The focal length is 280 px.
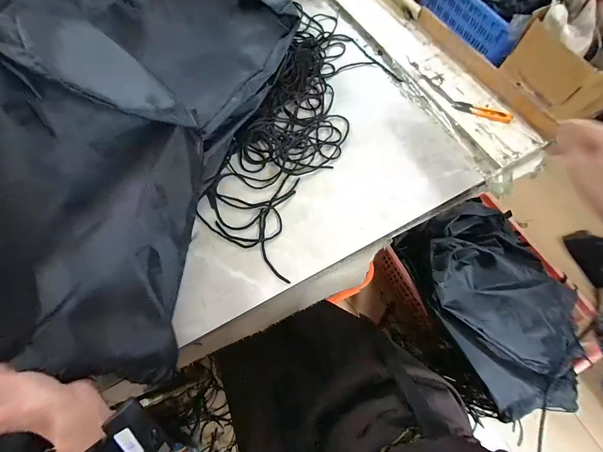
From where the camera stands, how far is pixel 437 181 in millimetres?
465

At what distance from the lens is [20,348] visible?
0.30 metres

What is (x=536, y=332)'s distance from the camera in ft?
2.45

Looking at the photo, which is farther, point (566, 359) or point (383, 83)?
point (566, 359)

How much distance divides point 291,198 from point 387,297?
0.74 meters

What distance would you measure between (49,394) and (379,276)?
952 millimetres

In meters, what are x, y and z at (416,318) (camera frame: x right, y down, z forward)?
(0.386, 0.310, 0.925)

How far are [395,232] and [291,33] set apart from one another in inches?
14.53

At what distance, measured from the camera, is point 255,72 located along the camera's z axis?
465mm

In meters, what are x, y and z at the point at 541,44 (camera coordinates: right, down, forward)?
(0.881, -0.666, 1.013)

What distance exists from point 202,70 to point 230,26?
0.325 feet

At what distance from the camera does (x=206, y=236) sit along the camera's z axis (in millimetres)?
428

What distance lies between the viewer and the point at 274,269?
0.41 m

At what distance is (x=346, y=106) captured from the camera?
531 mm

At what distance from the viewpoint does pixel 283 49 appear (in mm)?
465

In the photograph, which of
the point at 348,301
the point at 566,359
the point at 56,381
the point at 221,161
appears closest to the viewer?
the point at 56,381

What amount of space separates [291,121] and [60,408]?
49.3 centimetres

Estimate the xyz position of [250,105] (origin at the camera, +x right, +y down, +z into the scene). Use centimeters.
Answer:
(-8.6, -20.3, 46.5)

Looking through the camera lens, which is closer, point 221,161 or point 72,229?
point 72,229

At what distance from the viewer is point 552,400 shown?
0.68m

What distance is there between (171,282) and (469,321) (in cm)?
73.4

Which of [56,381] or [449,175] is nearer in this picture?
[56,381]

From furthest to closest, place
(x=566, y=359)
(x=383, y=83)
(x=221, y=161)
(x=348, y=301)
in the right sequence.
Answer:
(x=348, y=301)
(x=566, y=359)
(x=383, y=83)
(x=221, y=161)
